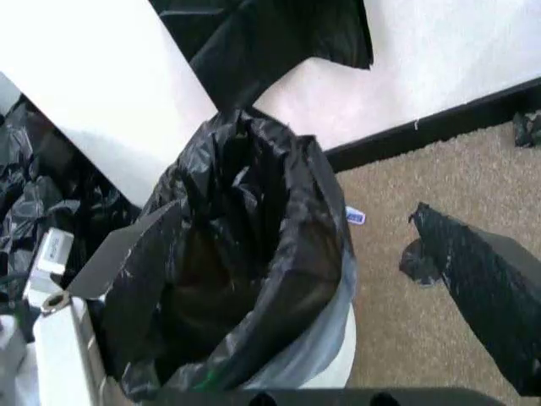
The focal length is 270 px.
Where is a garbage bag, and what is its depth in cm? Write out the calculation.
Position in the image: (239, 46)
Opposite edges: (184, 55), (372, 55)
Span in pixels = 372 - 184 = 188 px
Physical span ≈ 28.1 cm
Distance from the camera = focal length · physical span / span in pixels = 270 · 28.1 / 188 = 40.4 cm
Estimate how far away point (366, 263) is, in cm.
49.2
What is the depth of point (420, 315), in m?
0.411
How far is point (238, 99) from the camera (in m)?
0.486
